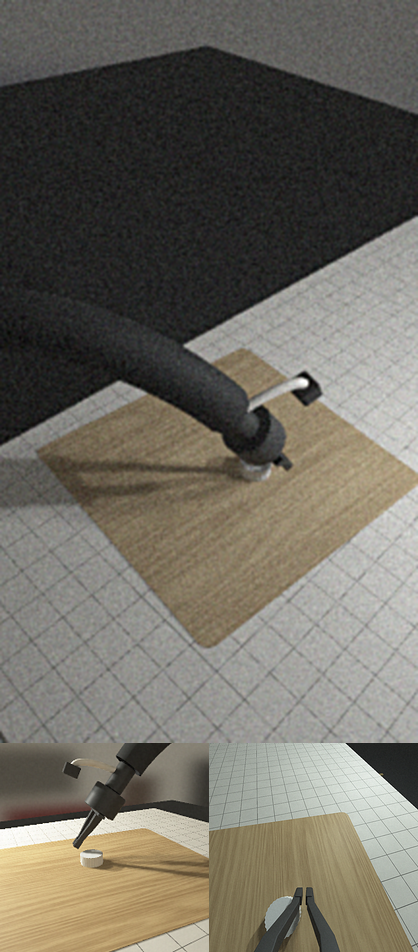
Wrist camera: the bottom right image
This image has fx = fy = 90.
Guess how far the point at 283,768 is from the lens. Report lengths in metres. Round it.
That's 0.35 metres.
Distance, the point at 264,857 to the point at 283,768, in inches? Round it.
Around 15 inches, point to point.
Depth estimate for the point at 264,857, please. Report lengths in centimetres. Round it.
Depth: 19 centimetres.
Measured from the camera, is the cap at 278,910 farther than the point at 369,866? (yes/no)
no
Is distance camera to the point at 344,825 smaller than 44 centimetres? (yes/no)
yes
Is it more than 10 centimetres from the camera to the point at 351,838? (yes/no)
yes
